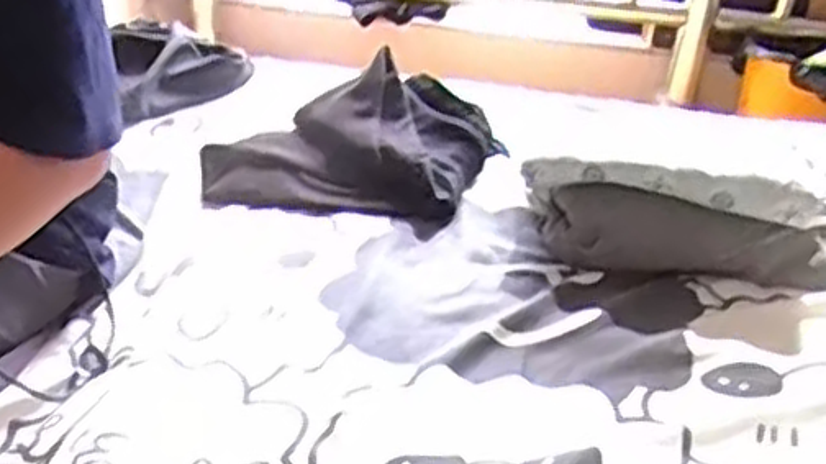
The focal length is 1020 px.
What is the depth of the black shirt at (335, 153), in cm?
122.1
